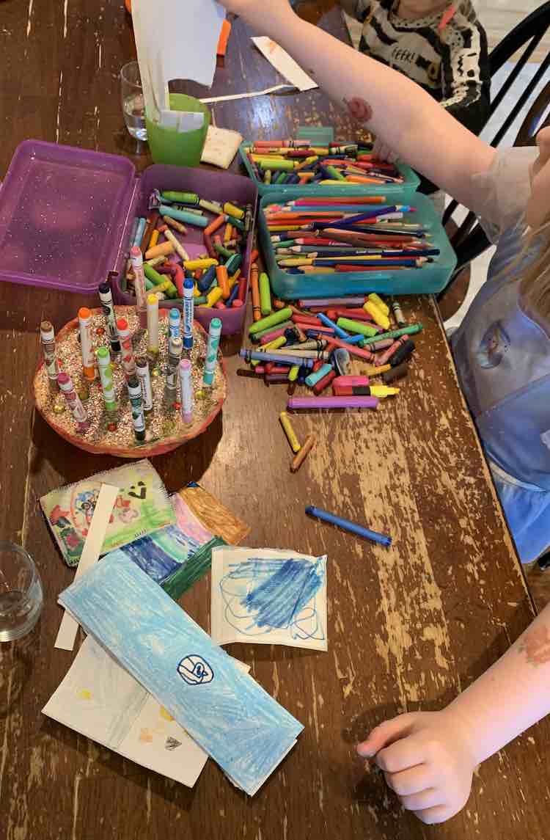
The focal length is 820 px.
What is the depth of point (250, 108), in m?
1.07
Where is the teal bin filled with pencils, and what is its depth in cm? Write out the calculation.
Location: (331, 260)
Edge pixels: (260, 243), (455, 255)
Apparent size = √((455 - 260)² + (255 - 243)²) = 195 px
Physical size ≈ 21.0 cm
Distance from the camera = focal length · physical size / apparent size = 820 · 21.0 / 195 = 88.3 cm
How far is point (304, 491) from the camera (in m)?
0.76
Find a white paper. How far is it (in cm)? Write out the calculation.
Location: (125, 717)
Edge pixels: (67, 673), (200, 772)
Apparent size = √((200 - 67)² + (772 - 673)²) = 166 px
Physical size ≈ 12.8 cm
Distance from the camera = focal length · physical size / apparent size = 820 · 12.8 / 166 = 63.2 cm
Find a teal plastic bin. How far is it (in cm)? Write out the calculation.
Location: (363, 279)
Edge pixels: (264, 256), (455, 261)
Apparent size = √((455 - 264)² + (261 - 256)²) = 191 px
Physical size ≈ 20.6 cm
Distance from the camera = focal length · physical size / apparent size = 820 · 20.6 / 191 = 88.4 cm
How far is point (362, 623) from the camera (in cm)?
70.2
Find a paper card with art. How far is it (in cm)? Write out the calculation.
Location: (183, 670)
Edge pixels: (87, 573), (277, 764)
Apparent size = √((277 - 87)² + (764 - 573)²) = 269 px
Physical size ≈ 21.5 cm
Distance from the camera = focal length · physical size / apparent size = 820 · 21.5 / 269 = 65.5 cm
